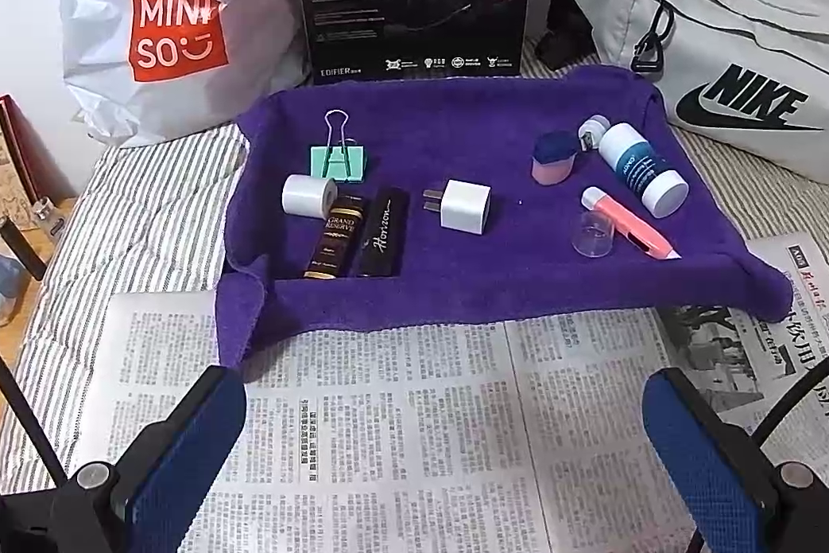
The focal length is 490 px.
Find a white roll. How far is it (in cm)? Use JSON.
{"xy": [307, 196], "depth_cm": 32.1}
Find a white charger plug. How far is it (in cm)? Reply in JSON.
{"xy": [464, 206], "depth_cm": 31.4}
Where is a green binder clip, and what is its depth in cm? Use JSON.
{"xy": [337, 158], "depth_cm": 35.9}
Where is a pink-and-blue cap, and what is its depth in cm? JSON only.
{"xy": [552, 158], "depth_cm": 34.1}
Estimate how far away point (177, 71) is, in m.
0.339
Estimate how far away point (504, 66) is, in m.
0.467
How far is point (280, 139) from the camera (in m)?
0.369
